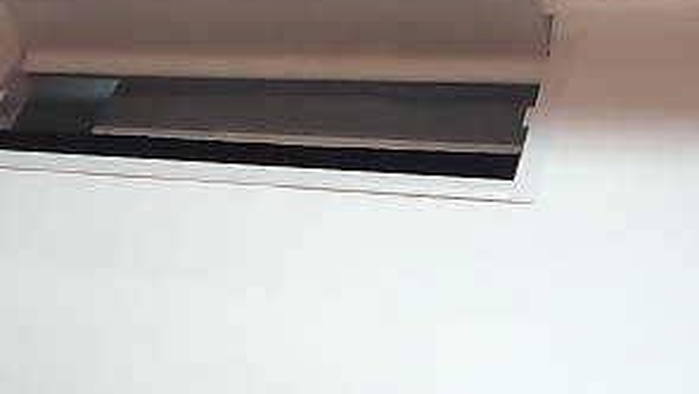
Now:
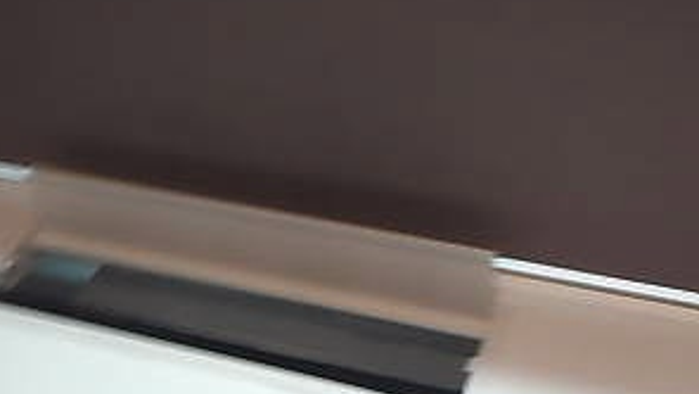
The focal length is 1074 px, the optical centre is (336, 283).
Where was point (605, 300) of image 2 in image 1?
[690, 0]
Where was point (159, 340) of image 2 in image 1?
[167, 157]
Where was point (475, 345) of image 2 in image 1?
[530, 91]
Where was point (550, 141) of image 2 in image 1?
out of view
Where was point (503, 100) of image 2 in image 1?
out of view
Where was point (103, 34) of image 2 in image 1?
out of view
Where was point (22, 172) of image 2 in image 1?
out of view
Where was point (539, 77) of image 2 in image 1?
out of view
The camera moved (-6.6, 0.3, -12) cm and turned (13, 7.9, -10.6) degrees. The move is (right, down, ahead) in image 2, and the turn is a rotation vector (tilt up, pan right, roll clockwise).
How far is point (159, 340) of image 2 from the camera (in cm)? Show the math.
In image 1: (167, 157)
Lens distortion: small
Without the rotation = (167, 157) rotated by (-13, -7.9, 10.6) degrees = (16, 357)
Shift in x = 16 − 159 = -143 px
Pixels from centre = 16 − 336 = -320 px
Depth = (focal length × move right − pixels from centre × move ahead) / shift = (1074 × (-6.6) − (-320) × (-12)) / (-143) = (-7088.4 − 3840) / (-143) = -10928.4 / (-143) = 76.4 cm
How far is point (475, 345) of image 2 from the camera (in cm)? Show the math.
In image 1: (530, 91)
Lens distortion: small
Without the rotation = (530, 91) rotated by (-13, -7.9, 10.6) degrees = (388, 361)
Shift in x = 388 − 475 = -87 px
Pixels from centre = 388 − 336 = 52 px
Depth = (focal length × move right − pixels from centre × move ahead) / shift = (1074 × (-6.6) − 52 × (-12)) / (-87) = (-7088.4 − (-624)) / (-87) = -6464.4 / (-87) = 74.3 cm
